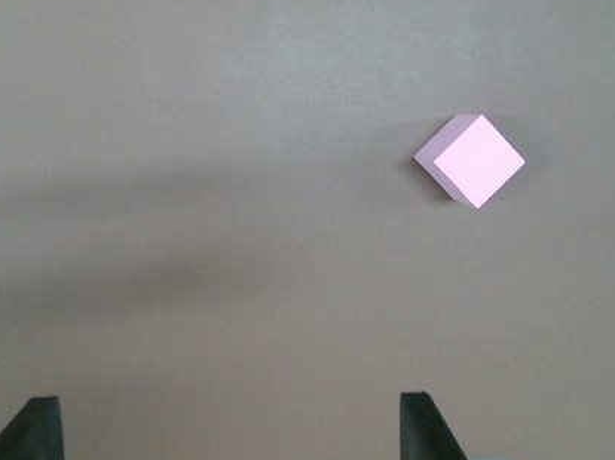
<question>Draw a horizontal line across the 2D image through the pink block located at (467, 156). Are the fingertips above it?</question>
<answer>No</answer>
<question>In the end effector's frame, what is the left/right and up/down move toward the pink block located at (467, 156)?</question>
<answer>Right 185 mm and up 51 mm</answer>
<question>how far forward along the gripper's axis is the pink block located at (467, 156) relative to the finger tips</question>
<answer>Approx. 344 mm</answer>
